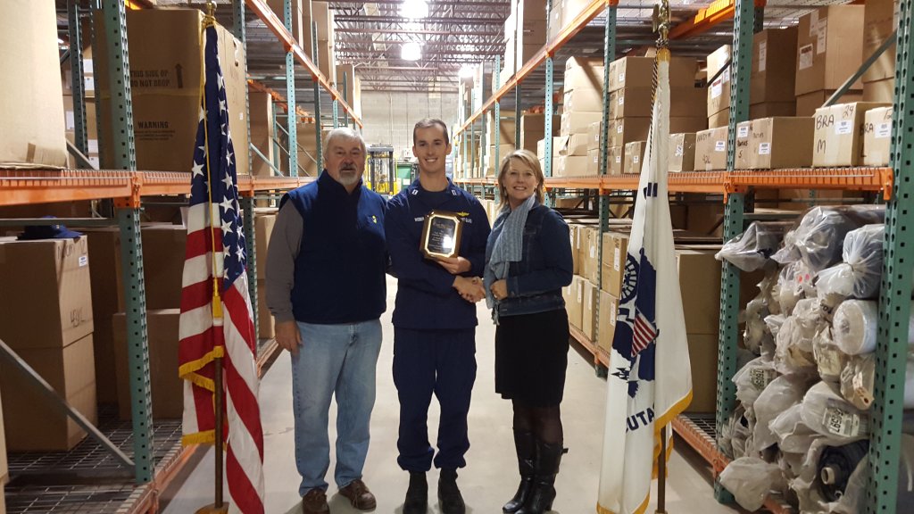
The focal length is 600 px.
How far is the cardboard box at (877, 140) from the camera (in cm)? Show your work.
Endpoints: (878, 107), (875, 166)
Physical span ≈ 21.7 cm
Span in pixels = √((878 - 875)² + (166 - 107)²) = 59 px
Distance = focal length × physical span / span in pixels = 600 × 21.7 / 59 = 220.7 cm
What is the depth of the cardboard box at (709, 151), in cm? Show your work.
Endpoints: (710, 128), (710, 170)
Physical span ≈ 23.8 cm
Span in pixels = 170 - 128 = 42 px
Distance = focal length × physical span / span in pixels = 600 × 23.8 / 42 = 340.0 cm
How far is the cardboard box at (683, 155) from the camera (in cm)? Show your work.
Endpoints: (682, 132), (681, 172)
Physical span ≈ 24.7 cm
Span in pixels = √((682 - 681)² + (172 - 132)²) = 40 px
Distance = focal length × physical span / span in pixels = 600 × 24.7 / 40 = 370.5 cm
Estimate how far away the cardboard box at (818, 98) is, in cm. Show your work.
Endpoints: (795, 108), (862, 91)
Physical span ≈ 35.8 cm
Span in pixels = √((862 - 795)² + (108 - 91)²) = 69 px
Distance = focal length × physical span / span in pixels = 600 × 35.8 / 69 = 311.3 cm
